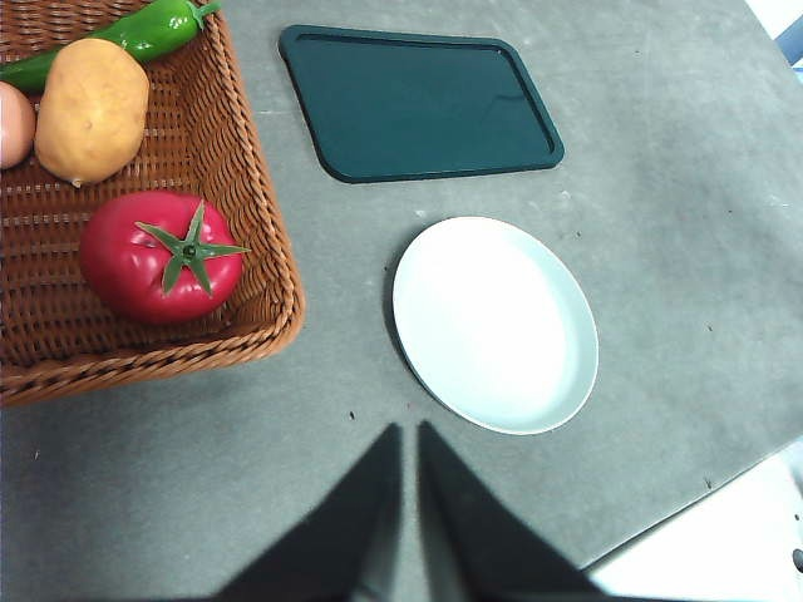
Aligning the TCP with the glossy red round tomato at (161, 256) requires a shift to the left.
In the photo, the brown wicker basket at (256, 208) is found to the left of the gripper.
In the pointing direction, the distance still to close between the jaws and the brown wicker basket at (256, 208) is 25.7 centimetres.
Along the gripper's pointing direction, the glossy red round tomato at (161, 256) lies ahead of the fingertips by 18.8 centimetres.
